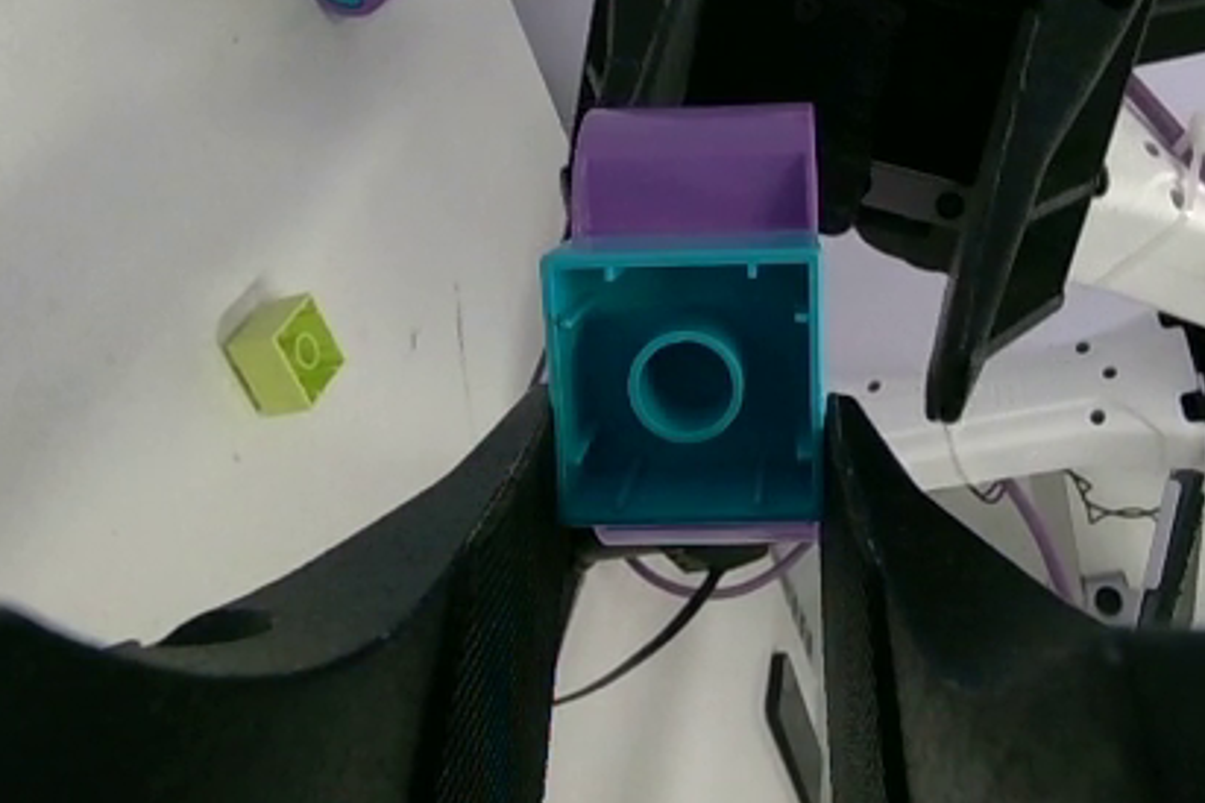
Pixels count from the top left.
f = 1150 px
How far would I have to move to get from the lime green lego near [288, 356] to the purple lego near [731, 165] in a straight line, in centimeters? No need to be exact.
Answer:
around 31cm
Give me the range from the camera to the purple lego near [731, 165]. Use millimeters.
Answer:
around 140mm
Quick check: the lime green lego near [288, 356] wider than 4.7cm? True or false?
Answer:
false
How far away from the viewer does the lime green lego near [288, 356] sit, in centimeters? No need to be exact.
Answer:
around 41cm
